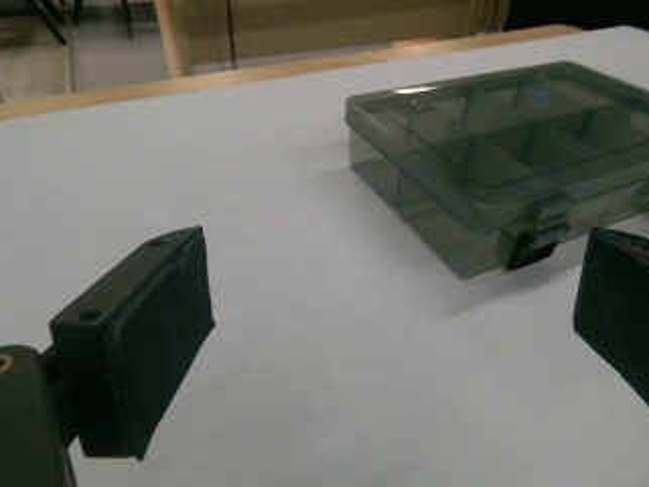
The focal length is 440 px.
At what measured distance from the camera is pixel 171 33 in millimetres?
1619

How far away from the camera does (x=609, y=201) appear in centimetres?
22.5

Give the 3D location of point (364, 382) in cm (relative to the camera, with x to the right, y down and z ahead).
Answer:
(1.6, 5.5, 17.4)

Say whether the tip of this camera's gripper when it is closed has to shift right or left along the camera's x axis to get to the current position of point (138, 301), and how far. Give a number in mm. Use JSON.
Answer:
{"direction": "left", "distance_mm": 46}

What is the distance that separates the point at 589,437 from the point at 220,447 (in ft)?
0.438

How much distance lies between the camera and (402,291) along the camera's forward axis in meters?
0.212

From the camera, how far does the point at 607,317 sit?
0.088 m

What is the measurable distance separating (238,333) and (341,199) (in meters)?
0.112

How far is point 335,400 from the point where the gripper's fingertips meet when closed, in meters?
0.079

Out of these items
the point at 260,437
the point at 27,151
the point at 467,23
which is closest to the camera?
the point at 260,437

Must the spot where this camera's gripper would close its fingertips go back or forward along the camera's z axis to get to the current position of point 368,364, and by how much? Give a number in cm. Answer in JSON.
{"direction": "forward", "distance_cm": 6.9}

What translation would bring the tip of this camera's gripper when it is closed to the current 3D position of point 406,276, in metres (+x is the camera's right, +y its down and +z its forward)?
(0.026, 0.010, 0.107)

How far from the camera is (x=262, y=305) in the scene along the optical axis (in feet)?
0.677

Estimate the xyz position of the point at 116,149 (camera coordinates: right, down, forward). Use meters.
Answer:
(-0.149, -0.068, 0.322)

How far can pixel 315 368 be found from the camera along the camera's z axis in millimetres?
180

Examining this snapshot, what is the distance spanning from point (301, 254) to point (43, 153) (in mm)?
216

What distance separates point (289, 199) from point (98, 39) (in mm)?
3288

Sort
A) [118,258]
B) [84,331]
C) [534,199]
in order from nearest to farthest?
1. [84,331]
2. [534,199]
3. [118,258]

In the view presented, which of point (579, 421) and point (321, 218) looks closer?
point (579, 421)

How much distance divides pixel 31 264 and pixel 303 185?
0.505ft

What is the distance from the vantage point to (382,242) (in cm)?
24.0

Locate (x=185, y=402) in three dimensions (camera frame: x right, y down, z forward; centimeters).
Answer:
(-5.3, 6.1, 17.0)

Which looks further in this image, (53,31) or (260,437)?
(53,31)

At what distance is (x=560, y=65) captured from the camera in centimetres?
32.5

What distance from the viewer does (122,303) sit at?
69mm

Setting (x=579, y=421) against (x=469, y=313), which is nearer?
(x=579, y=421)
